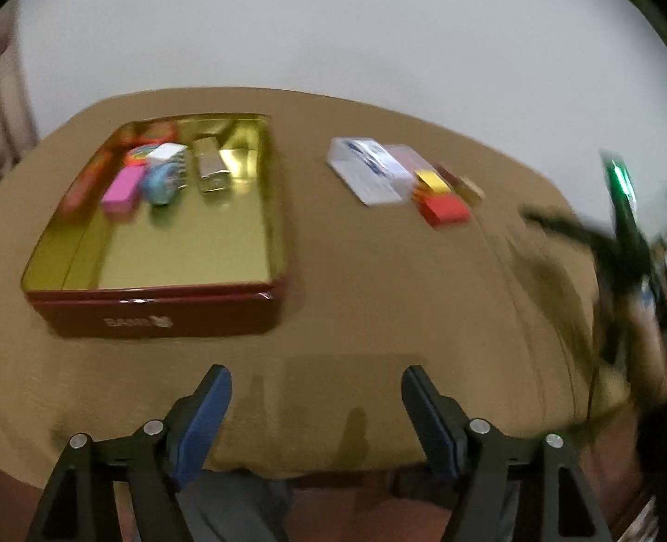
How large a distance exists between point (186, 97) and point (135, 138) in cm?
26.0

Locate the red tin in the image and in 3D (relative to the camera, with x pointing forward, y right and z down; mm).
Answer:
[158,310], at (147, -106, 22)

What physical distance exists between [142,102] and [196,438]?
2.089ft

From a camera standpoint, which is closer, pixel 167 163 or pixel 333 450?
pixel 333 450

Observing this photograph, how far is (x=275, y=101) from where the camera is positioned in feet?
1.51

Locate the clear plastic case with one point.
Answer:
(368,171)

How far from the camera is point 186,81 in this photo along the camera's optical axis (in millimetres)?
470

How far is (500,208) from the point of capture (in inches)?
15.70

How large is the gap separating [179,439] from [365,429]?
14.0 cm

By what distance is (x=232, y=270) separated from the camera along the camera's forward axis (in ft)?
0.72

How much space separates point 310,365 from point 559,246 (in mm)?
496

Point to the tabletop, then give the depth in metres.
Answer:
(366, 282), 0.243 metres

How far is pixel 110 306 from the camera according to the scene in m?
0.14

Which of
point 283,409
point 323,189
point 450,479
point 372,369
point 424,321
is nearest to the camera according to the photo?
point 450,479

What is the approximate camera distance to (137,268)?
0.654 feet

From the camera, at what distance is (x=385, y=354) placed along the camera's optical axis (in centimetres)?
20.6

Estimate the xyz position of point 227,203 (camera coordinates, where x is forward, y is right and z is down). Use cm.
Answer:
(26.4, -10.5, -6.9)

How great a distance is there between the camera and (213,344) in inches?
7.11

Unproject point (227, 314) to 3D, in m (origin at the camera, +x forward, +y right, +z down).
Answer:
(0.164, -0.064, 0.026)

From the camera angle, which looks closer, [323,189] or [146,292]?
[146,292]
